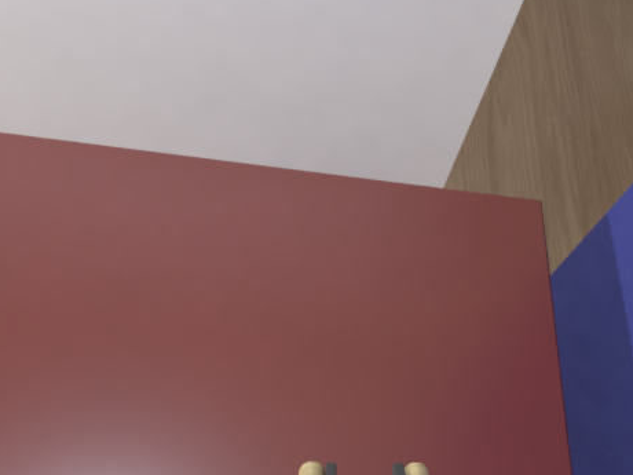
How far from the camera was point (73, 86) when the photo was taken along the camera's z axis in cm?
64.2

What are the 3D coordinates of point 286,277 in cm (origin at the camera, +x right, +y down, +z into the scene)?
(-1.7, 2.3, 32.5)

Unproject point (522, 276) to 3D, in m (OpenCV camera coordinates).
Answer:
(0.123, 0.023, 0.336)

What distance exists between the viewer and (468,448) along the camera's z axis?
0.280 metres

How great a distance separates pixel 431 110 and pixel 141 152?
13.83 inches

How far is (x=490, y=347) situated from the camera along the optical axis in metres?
0.310

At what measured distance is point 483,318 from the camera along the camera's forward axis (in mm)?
319

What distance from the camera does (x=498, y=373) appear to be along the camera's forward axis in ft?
0.990

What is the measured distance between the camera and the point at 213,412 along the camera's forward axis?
28.2cm

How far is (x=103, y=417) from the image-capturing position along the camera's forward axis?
277 mm

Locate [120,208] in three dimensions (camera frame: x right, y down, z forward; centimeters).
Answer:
(-11.5, -1.6, 34.2)

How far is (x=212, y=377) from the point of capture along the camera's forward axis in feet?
0.955

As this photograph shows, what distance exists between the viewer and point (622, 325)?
0.348 m
